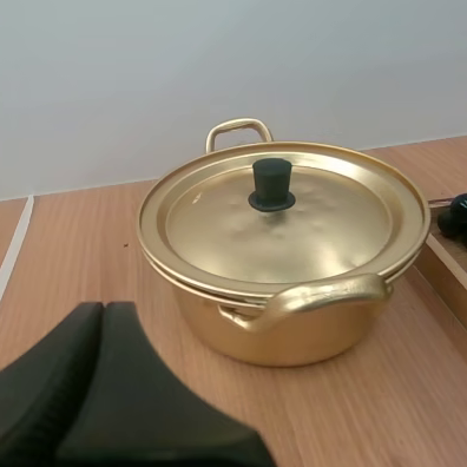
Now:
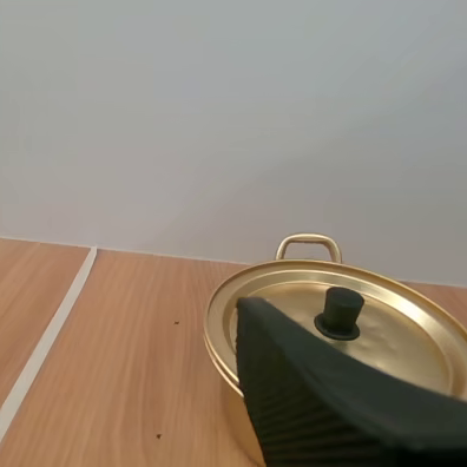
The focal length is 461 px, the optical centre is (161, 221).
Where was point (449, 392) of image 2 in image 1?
[390, 231]
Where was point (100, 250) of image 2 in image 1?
[38, 197]
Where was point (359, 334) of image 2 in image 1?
[295, 201]
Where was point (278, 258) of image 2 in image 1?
[208, 152]
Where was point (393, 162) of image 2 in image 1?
[307, 29]
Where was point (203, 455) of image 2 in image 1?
[169, 360]
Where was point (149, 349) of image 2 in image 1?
[101, 277]
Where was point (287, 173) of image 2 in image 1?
[204, 68]
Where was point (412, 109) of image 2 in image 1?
out of view
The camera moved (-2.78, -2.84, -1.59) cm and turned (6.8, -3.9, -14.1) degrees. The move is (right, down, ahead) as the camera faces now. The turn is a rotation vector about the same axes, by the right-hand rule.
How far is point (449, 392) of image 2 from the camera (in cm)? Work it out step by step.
Match in image 1: (390, 231)
Lens distortion: small
Corrected for the turn = (390, 231) rotated by (-6.8, 3.9, 14.1) degrees = (418, 350)
Parallax in y = 350 - 392 = -42 px
Pixels from centre = 350 - 221 = 129 px
Depth = (focal length · move down - pixels from centre · move ahead) / parallax = (461 · (-2.84) - 129 · (-1.59)) / (-42) = (-1309.24 - (-205.11)) / (-42) = -1104.13 / (-42) = 26.3 cm
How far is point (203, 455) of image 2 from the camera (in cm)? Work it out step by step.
Match in image 1: (169, 360)
Lens distortion: small
Corrected for the turn = (169, 360) rotated by (-6.8, 3.9, 14.1) degrees = (159, 423)
Parallax in x = 159 - 203 = -44 px
Pixels from centre = 159 - 161 = -2 px
Depth = (focal length · move right - pixels from centre · move ahead) / parallax = (461 · (-2.78) - (-2) · (-1.59)) / (-44) = (-1281.58 - 3.18) / (-44) = -1284.76 / (-44) = 29.2 cm
